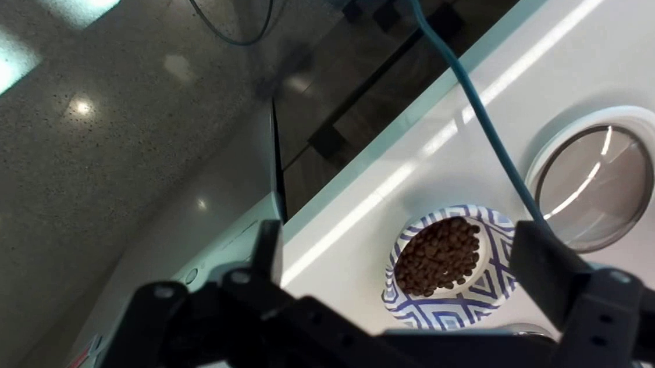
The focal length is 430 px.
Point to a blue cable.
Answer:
(480, 111)

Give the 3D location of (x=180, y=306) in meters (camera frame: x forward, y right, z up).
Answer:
(0.102, -0.036, -0.030)

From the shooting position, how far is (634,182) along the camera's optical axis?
446 millimetres

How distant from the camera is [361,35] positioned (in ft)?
2.595

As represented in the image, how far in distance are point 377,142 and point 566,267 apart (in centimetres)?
29.2

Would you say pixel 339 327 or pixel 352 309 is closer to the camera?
pixel 339 327

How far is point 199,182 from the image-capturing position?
3.759 feet

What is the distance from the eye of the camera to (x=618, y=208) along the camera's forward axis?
45.4cm

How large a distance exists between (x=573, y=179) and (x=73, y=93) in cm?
117.3

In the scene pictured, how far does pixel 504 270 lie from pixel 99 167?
113.2 cm

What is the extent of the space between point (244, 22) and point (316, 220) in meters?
0.859

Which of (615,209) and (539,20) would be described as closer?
(539,20)

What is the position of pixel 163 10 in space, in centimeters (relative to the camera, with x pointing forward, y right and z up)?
(108.4, -41.6, 44.0)

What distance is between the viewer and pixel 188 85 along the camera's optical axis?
1.156m

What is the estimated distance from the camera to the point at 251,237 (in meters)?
0.490

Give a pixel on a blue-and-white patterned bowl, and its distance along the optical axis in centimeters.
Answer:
[480,301], 45.9 centimeters

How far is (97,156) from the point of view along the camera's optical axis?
1190 mm

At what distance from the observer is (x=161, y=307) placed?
10.0 centimetres

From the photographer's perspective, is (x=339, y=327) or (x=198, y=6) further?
(x=198, y=6)
